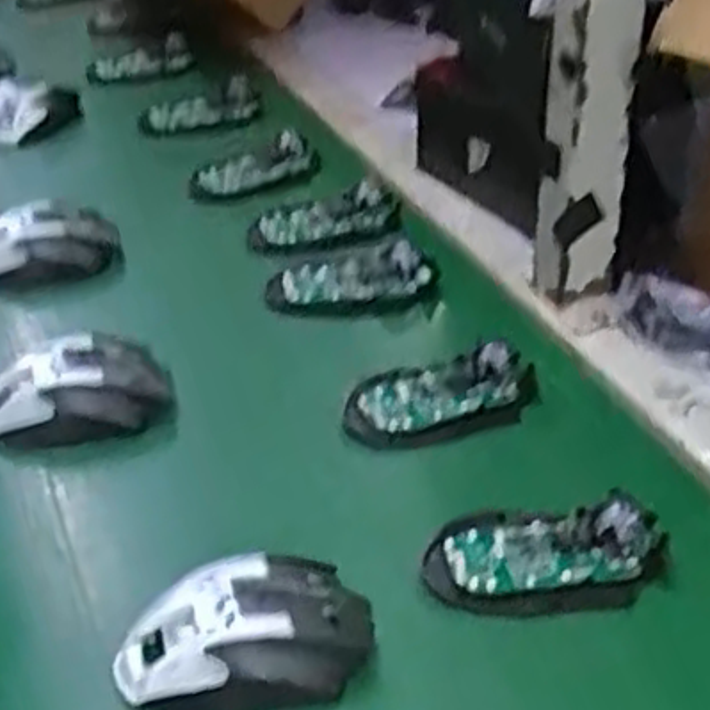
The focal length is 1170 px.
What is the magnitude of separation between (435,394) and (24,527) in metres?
0.249

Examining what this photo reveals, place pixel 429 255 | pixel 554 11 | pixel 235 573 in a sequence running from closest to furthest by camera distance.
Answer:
pixel 235 573, pixel 554 11, pixel 429 255

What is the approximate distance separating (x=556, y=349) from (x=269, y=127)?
0.434 meters

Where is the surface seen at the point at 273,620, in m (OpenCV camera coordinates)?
(-0.036, 0.116, 0.503)

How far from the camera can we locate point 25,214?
857mm

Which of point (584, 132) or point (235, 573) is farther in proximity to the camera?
point (584, 132)

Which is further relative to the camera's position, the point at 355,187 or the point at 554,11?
the point at 355,187

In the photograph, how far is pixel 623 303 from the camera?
0.763 meters

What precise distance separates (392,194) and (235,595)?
465 millimetres

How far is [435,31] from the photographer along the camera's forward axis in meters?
1.388

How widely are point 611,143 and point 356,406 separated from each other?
0.742 feet

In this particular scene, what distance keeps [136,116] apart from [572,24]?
1.859 feet

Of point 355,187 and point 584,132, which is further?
point 355,187

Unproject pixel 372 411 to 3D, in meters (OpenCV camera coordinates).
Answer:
(0.010, 0.033, 0.679)

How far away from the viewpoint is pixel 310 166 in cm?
100.5

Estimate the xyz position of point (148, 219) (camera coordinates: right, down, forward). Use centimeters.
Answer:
(-17.5, -11.3, 100.1)

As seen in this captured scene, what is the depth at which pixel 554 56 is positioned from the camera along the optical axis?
2.415 ft

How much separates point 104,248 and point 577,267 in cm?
34.4

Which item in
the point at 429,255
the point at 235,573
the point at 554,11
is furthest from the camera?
the point at 429,255

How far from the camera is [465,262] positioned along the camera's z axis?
0.837 m

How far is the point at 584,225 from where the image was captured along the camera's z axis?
0.763m

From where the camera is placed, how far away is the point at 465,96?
897 millimetres

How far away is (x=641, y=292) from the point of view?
2.473 feet
